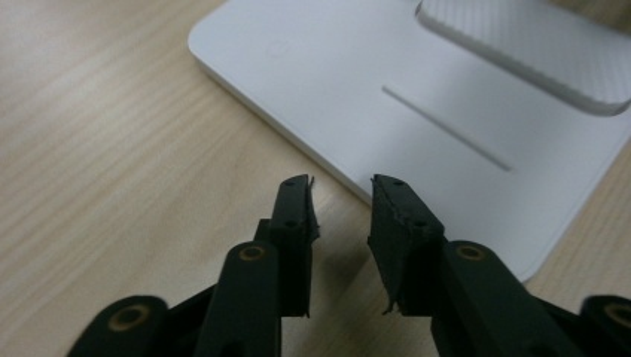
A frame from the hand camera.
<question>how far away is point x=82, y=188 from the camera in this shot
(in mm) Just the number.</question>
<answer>133</answer>
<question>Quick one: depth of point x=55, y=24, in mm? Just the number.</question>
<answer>181</answer>
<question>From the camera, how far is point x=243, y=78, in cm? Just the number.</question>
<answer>14.2</answer>
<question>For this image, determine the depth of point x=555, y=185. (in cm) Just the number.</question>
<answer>11.8</answer>
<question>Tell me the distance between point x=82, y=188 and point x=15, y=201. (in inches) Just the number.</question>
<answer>1.0</answer>
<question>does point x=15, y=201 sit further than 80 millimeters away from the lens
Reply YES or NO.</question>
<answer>YES</answer>
